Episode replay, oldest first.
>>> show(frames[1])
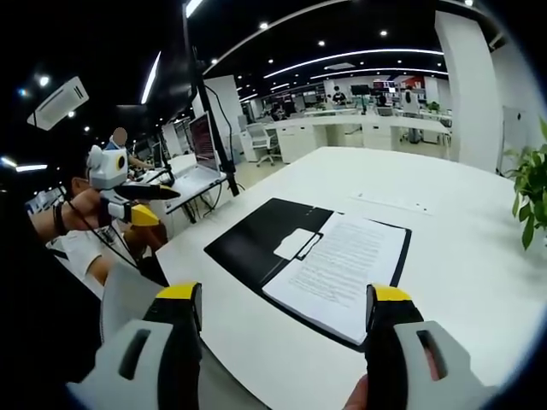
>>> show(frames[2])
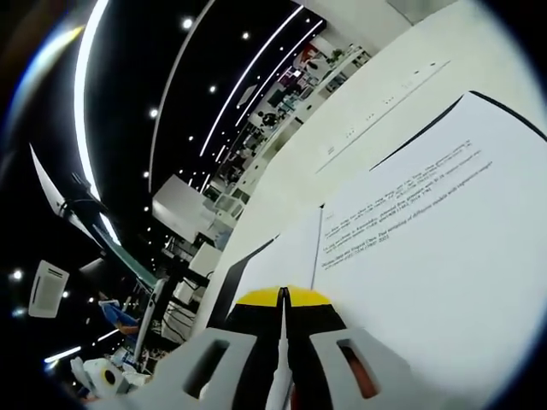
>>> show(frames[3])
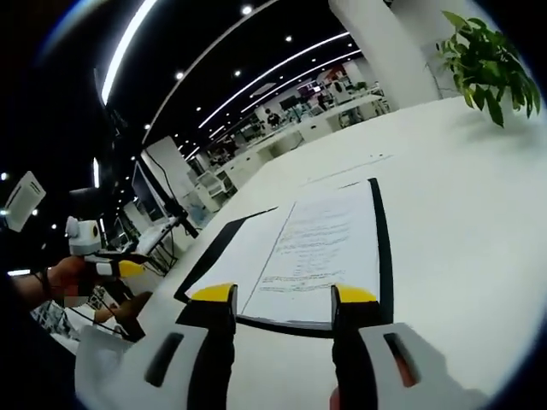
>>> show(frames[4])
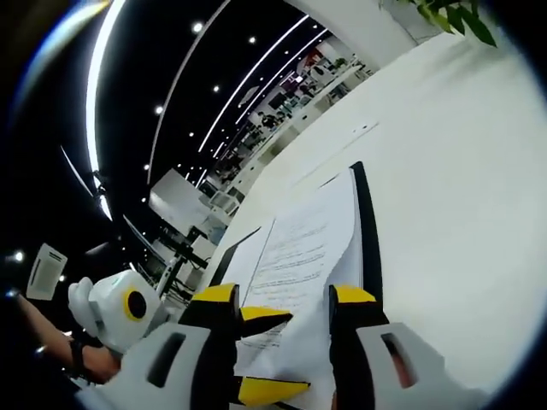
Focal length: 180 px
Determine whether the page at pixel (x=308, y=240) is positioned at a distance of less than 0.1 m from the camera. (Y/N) N.
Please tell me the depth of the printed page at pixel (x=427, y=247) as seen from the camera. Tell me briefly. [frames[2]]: 0.076 m from the camera.
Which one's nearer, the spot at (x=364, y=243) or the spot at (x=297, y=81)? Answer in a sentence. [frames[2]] Pretty sure it's the spot at (x=364, y=243).
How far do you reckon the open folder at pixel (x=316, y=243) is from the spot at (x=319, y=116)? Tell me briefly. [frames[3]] ~2.668 m
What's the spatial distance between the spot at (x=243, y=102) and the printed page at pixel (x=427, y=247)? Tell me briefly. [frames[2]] Close to 6.245 m.
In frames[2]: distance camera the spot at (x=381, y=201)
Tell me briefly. Looks like 0.132 m.
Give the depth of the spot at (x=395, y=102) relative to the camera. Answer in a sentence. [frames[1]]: That's 3.325 m.
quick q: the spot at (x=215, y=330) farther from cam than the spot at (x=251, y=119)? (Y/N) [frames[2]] N.
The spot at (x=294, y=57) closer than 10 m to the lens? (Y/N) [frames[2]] Y.
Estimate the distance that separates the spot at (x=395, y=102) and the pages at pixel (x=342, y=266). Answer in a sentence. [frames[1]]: It comes to 5.002 m.
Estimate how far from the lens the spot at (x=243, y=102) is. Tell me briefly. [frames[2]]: Roughly 5.088 m.
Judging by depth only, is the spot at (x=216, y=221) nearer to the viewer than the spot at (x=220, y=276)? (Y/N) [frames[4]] N.
